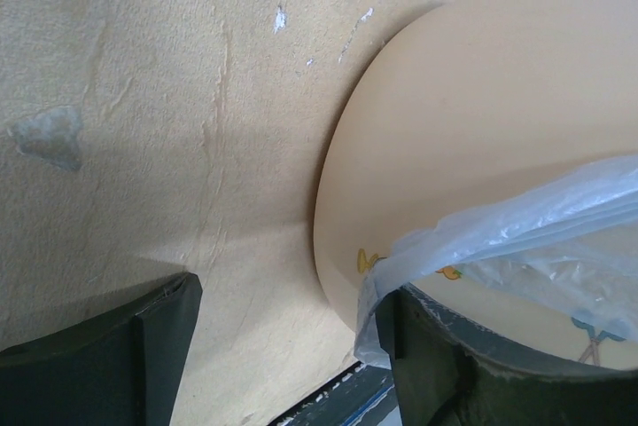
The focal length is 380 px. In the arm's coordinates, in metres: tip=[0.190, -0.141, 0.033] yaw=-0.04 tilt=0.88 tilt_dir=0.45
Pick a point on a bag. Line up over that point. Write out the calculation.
Bag: pixel (571, 246)
Going straight down, the gripper lands at: (242, 253)
Error right in the picture ≈ 0.032 m
Error up in the picture ≈ 0.034 m
Picture right, in the arm's axes = (cos(yaw), sin(yaw)) = (cos(-0.04), sin(-0.04)) = (0.999, -0.040)
Picture up, in the arm's axes = (-sin(yaw), cos(yaw)) = (0.040, 0.999)
Move = error right · picture right + error up · picture up = 0.032 · (0.999, -0.040) + 0.034 · (0.040, 0.999) = (0.033, 0.033) m
Goal = tip + move = (0.190, -0.141) + (0.033, 0.033) = (0.223, -0.108) m
Length of the move = √(0.033² + 0.033²) = 0.047 m
Lined up already (within 0.02 m)? 0.047 ≥ 0.02, so no
